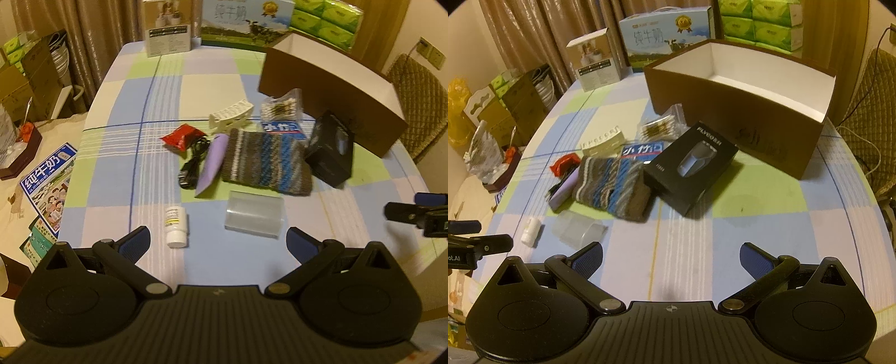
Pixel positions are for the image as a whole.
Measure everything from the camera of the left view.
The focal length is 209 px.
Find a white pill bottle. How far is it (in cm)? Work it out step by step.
Location: (175, 227)
Edges: (175, 206), (177, 248)
Size in pixels = sqrt((177 - 175)^2 + (248 - 206)^2) = 42 px
True size: about 5.2 cm
Distance from the camera = focal length * true size / size in pixels = 209 * 5.2 / 42 = 25.9 cm
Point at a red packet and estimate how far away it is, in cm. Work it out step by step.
Location: (180, 136)
Edges: (170, 146), (194, 127)
Size in pixels = sqrt((194 - 170)^2 + (146 - 127)^2) = 31 px
True size: about 5.1 cm
Distance from the camera = focal length * true size / size in pixels = 209 * 5.1 / 31 = 34.4 cm
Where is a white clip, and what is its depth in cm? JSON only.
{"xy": [230, 112], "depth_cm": 34.7}
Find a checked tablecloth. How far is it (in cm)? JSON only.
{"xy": [157, 92], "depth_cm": 42.6}
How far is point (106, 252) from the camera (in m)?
0.08
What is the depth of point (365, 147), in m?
0.39
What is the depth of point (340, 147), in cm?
30.8
